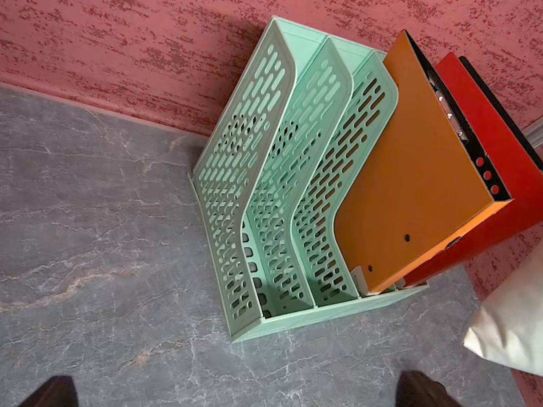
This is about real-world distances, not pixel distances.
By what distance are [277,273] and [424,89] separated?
28.6 centimetres

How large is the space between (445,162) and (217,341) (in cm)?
32.9

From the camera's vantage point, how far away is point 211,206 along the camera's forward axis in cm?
49.4

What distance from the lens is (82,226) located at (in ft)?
1.36

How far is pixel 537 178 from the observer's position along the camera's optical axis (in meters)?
0.40

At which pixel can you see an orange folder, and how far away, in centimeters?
(419, 181), 39.1 centimeters

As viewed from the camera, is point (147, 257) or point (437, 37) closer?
point (147, 257)

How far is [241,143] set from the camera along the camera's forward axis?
42.3cm

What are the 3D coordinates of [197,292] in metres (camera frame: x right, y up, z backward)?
(-0.104, -0.114, -0.453)

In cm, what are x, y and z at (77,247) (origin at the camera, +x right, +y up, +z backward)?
(-24.6, -5.2, -39.9)

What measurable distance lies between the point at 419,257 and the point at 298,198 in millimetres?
154

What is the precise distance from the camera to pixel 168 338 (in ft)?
1.33

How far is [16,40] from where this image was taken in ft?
1.42

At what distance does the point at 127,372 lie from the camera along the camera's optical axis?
363 mm

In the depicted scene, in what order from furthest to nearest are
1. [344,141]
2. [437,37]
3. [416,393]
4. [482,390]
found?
[482,390] → [437,37] → [344,141] → [416,393]

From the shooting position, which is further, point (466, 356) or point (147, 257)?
point (466, 356)

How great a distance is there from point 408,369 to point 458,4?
0.53m

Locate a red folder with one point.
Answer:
[507,153]

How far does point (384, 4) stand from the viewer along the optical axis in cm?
49.5
